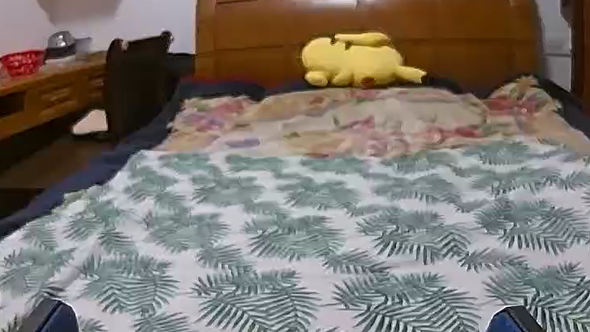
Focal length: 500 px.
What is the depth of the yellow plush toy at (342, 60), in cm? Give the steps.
Real size ~ 38.1 cm
Edge pixels: (303, 63), (402, 58)
Size in pixels = sqrt((402 - 303)**2 + (63 - 58)**2) = 99 px
Distance from the camera = focal length * real size / size in pixels = 500 * 38.1 / 99 = 192.4 cm
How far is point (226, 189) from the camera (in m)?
1.09
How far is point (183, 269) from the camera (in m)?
0.76
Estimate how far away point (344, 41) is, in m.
1.89
